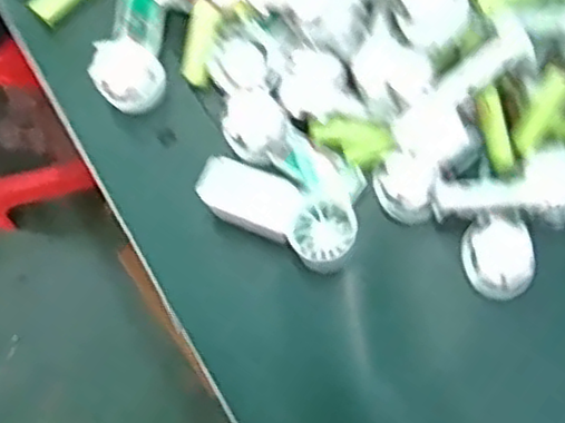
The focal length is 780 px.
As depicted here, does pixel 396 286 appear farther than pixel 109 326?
No

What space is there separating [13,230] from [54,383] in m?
0.260

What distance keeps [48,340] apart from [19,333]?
0.050m

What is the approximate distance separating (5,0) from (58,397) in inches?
35.26

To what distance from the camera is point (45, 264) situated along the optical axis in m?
1.331

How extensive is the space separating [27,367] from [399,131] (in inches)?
41.27

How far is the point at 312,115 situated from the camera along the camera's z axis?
47.9 cm

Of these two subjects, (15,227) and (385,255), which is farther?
(15,227)

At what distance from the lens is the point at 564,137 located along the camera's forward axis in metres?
0.449

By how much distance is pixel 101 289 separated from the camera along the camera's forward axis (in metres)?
1.313

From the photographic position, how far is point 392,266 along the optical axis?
0.487 meters

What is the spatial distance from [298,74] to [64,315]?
3.134ft

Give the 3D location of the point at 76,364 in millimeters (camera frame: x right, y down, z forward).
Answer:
(-334, 250, 1310)

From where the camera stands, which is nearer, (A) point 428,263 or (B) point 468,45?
(B) point 468,45

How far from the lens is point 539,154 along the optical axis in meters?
0.444

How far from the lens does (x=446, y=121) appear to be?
43.1 cm

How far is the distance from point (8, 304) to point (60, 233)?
0.148m

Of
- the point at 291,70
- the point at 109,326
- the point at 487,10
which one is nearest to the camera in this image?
the point at 487,10

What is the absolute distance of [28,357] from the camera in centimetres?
132.2

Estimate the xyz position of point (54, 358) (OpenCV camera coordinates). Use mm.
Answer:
(-372, 242, 1318)

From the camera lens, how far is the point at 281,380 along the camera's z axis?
0.493 m

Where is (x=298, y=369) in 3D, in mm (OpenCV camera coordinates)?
(10, 100, 492)

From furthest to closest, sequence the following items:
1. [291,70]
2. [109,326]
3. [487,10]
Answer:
[109,326], [291,70], [487,10]
